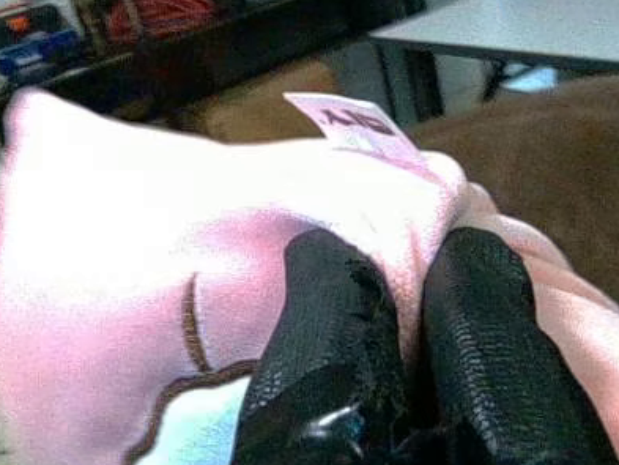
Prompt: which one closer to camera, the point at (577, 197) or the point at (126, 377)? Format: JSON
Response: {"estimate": "point at (126, 377)"}

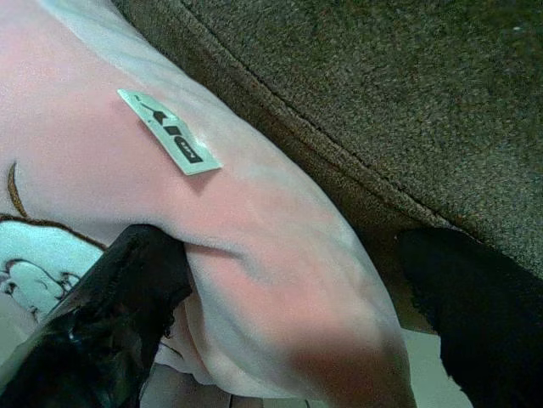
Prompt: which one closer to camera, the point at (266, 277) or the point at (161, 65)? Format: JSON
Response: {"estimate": "point at (266, 277)"}

